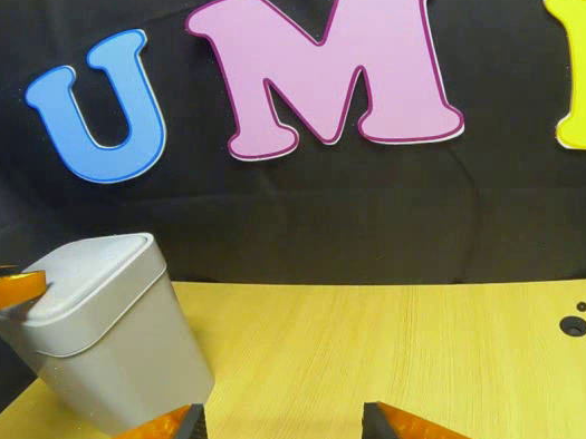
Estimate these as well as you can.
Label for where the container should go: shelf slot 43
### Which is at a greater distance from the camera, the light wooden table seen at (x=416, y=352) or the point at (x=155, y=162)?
When the light wooden table seen at (x=416, y=352) and the point at (x=155, y=162) are compared by camera distance, the farther is the point at (x=155, y=162).

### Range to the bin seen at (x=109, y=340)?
The bin seen at (x=109, y=340) lies at roughly 35.1 cm from the camera.

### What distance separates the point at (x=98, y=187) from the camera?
The point at (x=98, y=187) has a depth from the camera of 68.5 cm.

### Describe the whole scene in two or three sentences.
A light grey container with a lid stands on a pale wooden surface, appearing tilted in the view. Behind it is a black backdrop decorated with large colourful letters. Parts of a gripper with orange pieces show at the edges of the picture.

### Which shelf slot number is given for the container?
The container should go in shelf slot 43.

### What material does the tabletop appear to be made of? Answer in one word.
Wood

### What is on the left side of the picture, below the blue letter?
a grey lidded container

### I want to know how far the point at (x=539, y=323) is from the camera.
The distance from the camera to the point at (x=539, y=323) comes out to 50.5 cm.

